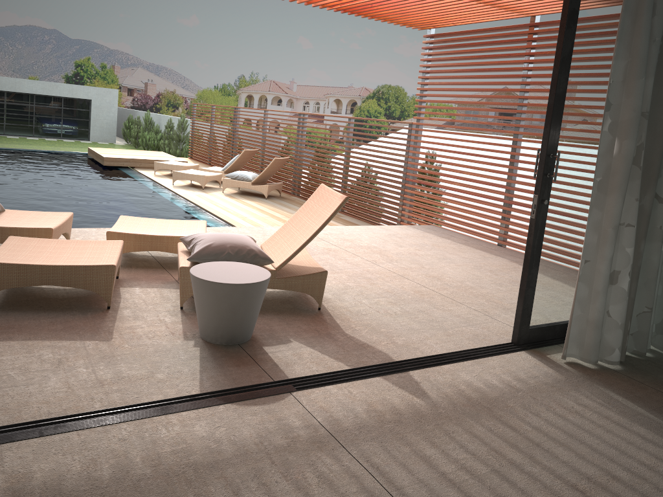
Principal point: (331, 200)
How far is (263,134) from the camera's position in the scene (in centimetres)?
1337

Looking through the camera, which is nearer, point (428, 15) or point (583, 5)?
point (583, 5)

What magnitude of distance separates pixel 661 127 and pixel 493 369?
177 cm

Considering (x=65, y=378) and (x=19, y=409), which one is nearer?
(x=19, y=409)

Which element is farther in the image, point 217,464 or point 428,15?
point 428,15

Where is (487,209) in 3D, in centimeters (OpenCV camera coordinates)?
(202, 11, 741)

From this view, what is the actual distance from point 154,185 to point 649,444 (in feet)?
33.6

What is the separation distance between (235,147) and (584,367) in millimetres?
12161

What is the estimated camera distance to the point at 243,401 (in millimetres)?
2638

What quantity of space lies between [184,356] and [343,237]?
3.74 m

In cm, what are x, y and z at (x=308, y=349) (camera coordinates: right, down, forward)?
(-13, 88, 335)

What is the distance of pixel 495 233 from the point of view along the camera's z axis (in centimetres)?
722

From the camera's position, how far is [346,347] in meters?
3.44

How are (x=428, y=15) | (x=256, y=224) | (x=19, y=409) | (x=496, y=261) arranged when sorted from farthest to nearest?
(x=256, y=224), (x=428, y=15), (x=496, y=261), (x=19, y=409)

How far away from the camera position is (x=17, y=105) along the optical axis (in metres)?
27.6

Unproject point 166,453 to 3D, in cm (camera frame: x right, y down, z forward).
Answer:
(-63, 97, 219)

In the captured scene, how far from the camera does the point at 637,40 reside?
3.24m

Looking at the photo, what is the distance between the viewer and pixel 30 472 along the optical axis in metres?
2.00

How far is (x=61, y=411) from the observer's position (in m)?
2.43

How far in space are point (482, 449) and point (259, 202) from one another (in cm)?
852

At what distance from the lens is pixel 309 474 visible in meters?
2.15

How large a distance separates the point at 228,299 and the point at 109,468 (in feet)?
4.02

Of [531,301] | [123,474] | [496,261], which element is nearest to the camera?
[123,474]
